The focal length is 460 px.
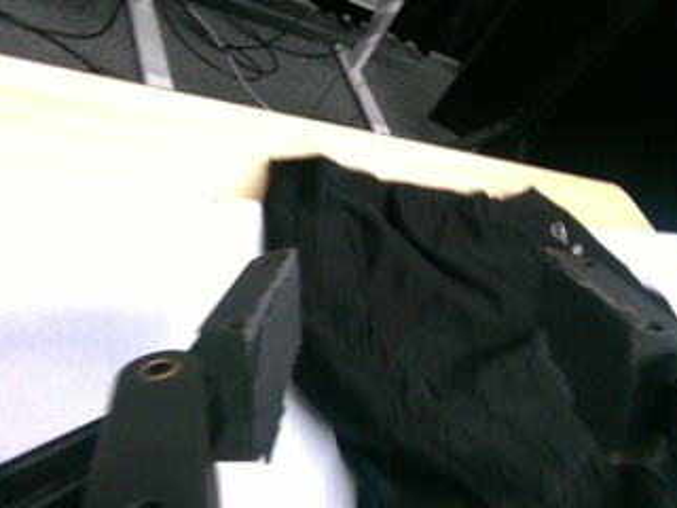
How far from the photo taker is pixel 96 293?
0.170 meters

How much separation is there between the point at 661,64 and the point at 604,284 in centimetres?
140.0

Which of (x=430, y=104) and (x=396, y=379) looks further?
(x=430, y=104)

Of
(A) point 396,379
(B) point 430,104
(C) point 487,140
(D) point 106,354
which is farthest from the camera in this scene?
(B) point 430,104

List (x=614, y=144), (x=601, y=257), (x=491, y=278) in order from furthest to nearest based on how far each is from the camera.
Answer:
(x=614, y=144)
(x=601, y=257)
(x=491, y=278)

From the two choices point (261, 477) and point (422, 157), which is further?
point (422, 157)

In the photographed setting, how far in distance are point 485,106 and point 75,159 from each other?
1.514 metres

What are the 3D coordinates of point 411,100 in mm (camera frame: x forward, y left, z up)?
(1892, -308, 640)

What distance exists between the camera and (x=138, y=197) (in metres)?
0.201

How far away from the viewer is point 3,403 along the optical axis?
139 millimetres

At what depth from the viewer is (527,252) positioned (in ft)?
0.934

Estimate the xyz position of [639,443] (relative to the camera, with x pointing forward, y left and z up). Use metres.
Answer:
(0.068, -0.048, -0.030)

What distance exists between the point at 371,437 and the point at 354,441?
1.3 cm

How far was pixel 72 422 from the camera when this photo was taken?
0.145 m

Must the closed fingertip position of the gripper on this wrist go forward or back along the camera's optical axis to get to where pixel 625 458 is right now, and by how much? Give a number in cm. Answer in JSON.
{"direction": "back", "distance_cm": 4.3}

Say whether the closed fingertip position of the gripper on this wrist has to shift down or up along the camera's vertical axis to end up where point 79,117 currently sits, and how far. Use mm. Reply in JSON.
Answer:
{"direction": "up", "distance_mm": 74}

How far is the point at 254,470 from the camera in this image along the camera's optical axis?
0.531 feet

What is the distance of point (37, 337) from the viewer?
0.501 feet

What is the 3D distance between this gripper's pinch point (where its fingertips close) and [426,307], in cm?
11.2

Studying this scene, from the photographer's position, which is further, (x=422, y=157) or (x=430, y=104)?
(x=430, y=104)

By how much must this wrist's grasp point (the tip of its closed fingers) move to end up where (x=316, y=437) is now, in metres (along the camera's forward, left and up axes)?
(0.067, 0.028, -0.063)

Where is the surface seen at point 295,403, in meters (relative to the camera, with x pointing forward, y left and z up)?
(0.183, 0.017, -0.059)

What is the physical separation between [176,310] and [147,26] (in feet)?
4.513

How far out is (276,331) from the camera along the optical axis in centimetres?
8.3

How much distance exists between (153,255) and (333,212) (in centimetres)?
8.4

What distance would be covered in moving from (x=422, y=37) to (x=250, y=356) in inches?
94.56

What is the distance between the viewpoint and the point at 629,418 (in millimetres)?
67
